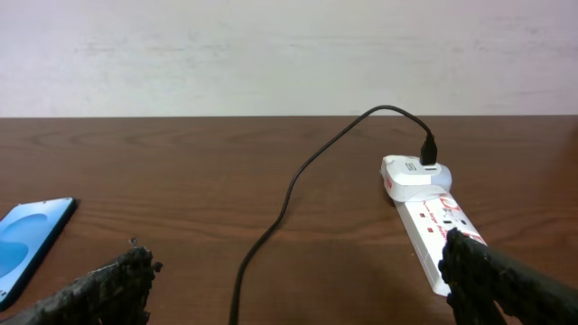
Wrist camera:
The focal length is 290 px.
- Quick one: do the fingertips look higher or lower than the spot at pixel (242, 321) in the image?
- Higher
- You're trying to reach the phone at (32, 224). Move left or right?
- Left
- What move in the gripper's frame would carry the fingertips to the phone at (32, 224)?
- Left 29.9 cm; down 13.8 cm; forward 20.5 cm
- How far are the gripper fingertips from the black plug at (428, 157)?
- 29.0 cm
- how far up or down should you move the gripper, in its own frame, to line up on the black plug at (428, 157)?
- Down 6.3 cm
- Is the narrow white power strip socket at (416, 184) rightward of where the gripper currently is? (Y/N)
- Y
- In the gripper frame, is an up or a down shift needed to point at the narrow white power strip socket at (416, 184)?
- Down
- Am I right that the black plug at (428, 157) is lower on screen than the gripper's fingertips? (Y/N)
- N
